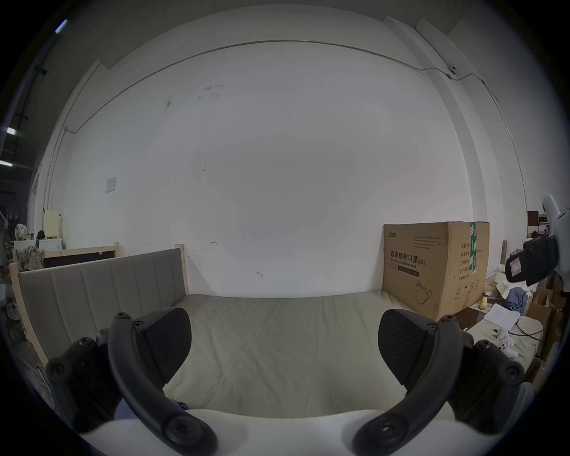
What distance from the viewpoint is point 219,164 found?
1149 mm

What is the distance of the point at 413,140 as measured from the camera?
1128 millimetres

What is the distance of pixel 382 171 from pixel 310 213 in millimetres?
680

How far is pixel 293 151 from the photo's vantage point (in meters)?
1.146

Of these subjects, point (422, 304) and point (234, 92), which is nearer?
point (422, 304)

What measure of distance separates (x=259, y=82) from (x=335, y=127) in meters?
0.830

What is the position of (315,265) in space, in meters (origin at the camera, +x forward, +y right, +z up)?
(1.144, 0.209, -0.255)

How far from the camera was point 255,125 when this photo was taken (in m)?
1.149

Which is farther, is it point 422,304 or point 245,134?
point 245,134

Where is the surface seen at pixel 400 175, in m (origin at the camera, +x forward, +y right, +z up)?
(1.134, 0.939, 0.438)

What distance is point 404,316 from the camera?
0.205 feet

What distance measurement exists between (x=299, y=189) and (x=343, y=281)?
2.402 feet

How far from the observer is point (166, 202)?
1.144 meters

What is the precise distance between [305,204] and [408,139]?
1176 mm

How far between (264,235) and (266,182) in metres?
0.369

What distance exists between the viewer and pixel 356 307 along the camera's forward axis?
88.0 cm

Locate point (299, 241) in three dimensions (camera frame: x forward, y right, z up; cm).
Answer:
(114.5, 9.4, -8.8)

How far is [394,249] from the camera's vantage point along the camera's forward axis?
996 millimetres

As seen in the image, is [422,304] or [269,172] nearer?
[422,304]

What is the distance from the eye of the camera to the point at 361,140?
1.139m

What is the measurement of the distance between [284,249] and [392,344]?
108.6 centimetres
